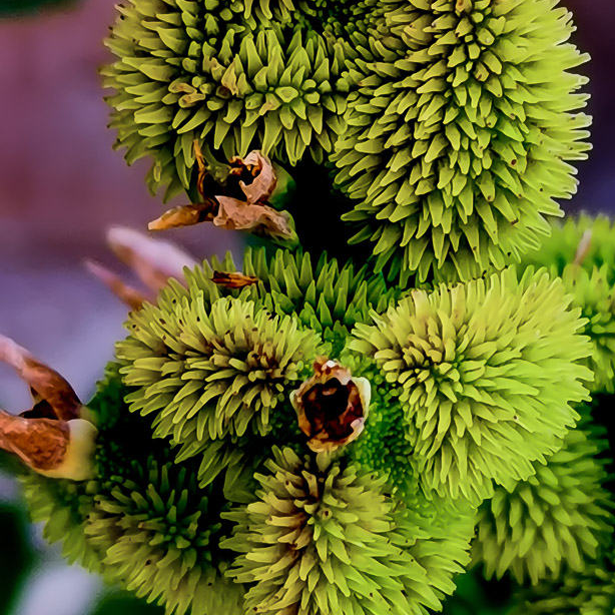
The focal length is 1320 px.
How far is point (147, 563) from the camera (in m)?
0.103
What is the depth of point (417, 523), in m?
0.098
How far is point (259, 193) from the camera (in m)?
0.098
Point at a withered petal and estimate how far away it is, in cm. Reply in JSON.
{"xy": [251, 217], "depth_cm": 9.8}
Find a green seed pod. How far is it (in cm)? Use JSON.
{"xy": [340, 563], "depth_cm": 9.2}
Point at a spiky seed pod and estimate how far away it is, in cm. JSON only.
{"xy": [461, 100], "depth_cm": 9.4}
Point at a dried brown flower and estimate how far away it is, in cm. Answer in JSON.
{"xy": [331, 406], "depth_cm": 9.1}
